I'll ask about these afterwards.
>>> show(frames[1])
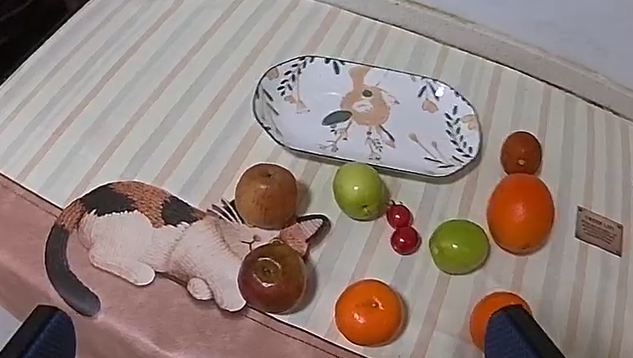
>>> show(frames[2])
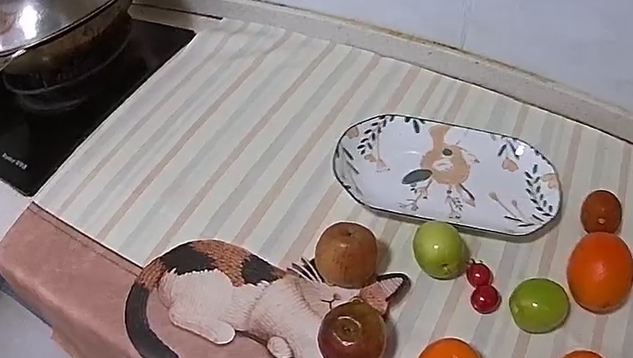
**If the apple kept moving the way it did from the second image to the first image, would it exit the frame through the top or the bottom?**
the top

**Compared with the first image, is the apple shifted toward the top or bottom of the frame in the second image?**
bottom

